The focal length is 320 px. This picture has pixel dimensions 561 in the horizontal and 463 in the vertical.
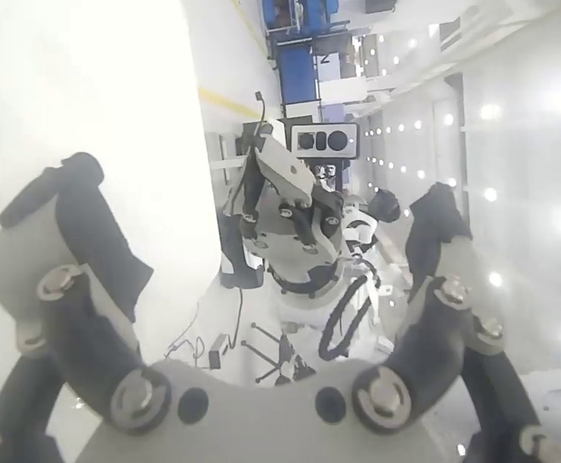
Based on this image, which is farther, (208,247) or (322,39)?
(322,39)

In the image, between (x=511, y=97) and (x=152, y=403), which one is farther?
(x=511, y=97)

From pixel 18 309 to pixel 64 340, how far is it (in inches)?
0.71

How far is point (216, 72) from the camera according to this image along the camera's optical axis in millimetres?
2692

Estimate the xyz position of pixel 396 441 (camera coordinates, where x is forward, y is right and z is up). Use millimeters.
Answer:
(61, 19, -34)

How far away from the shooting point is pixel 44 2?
10.95 inches

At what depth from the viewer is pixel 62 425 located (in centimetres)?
31.9

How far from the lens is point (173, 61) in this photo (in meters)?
0.550

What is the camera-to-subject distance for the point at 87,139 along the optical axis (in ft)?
1.116

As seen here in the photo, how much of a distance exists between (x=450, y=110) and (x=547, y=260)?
2.903 m

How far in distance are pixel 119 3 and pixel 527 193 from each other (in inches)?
211.31

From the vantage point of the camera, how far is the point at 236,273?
8.303 ft

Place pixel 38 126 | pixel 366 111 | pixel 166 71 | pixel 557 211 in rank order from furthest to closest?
pixel 366 111 > pixel 557 211 > pixel 166 71 > pixel 38 126

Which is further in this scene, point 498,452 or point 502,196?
point 502,196

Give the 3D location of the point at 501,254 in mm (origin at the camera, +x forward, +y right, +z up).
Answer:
(4857, 3177, -258)

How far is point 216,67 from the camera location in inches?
106.14

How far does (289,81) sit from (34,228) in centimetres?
553.1

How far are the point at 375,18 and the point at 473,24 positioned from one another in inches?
57.77

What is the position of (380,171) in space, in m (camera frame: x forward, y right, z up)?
(7.053, 2.206, 1.398)

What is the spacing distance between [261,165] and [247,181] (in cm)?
1.7

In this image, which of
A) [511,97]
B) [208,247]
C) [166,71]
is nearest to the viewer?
[166,71]

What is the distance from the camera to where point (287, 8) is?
15.142ft

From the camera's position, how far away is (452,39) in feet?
16.222
